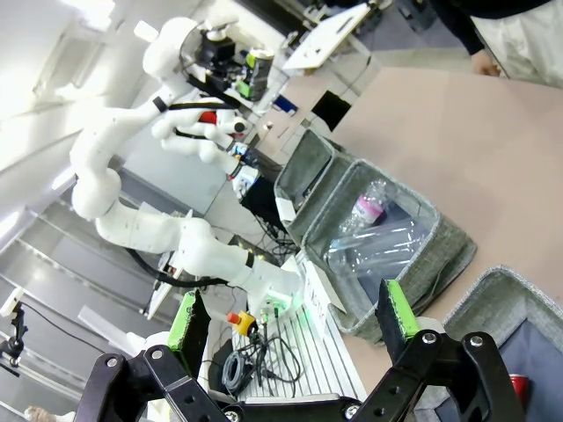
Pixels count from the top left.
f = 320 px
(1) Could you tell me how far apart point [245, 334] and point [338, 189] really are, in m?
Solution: 0.63 m.
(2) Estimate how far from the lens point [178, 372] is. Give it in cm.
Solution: 9 cm.
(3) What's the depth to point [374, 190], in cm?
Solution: 62 cm.
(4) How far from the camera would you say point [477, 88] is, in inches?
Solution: 22 in.
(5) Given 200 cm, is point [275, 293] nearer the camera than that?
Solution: Yep.
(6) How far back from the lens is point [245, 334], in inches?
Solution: 41 in.
